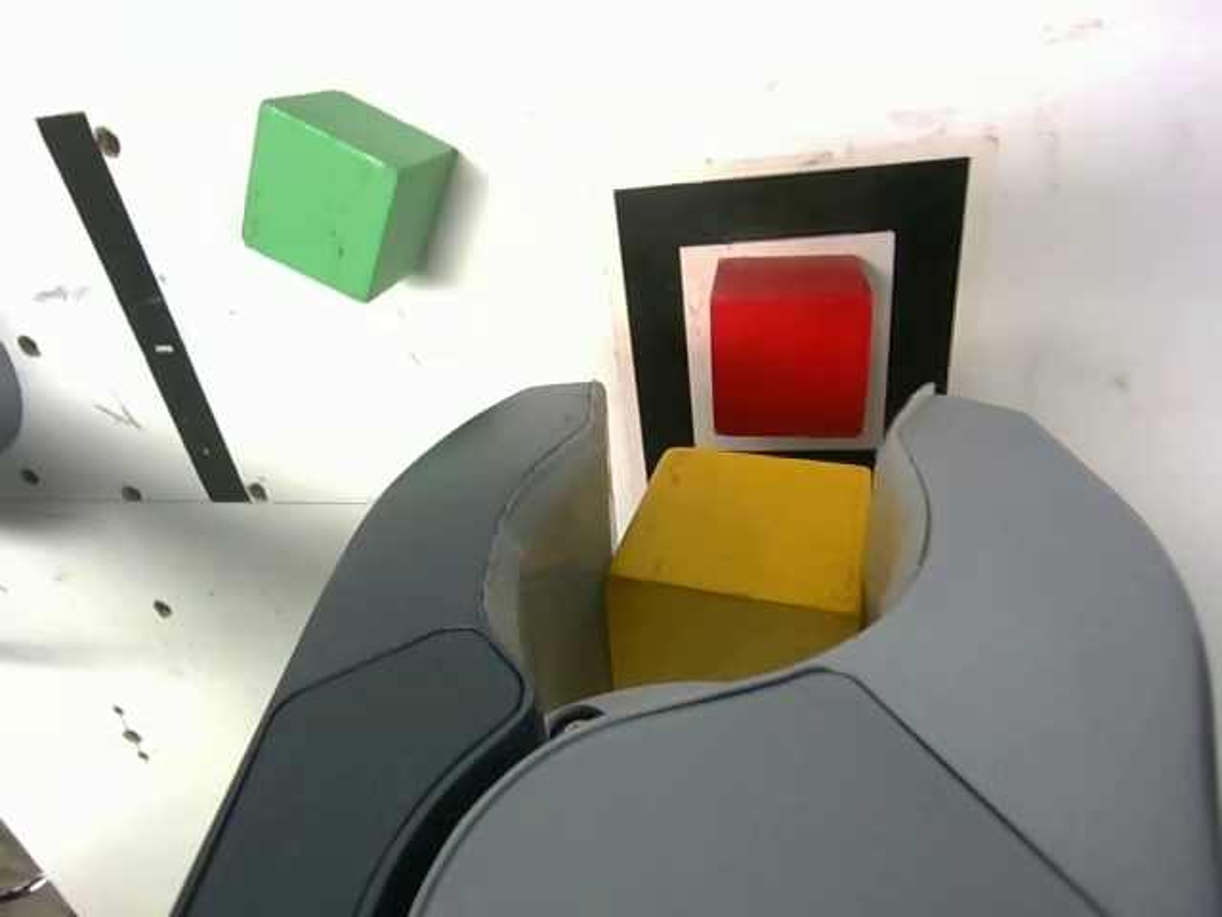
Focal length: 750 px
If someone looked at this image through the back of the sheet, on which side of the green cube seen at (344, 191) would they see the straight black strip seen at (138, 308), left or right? right
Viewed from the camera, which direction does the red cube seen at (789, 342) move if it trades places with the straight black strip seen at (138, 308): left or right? left
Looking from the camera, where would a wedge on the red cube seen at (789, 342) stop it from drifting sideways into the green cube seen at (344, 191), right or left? left
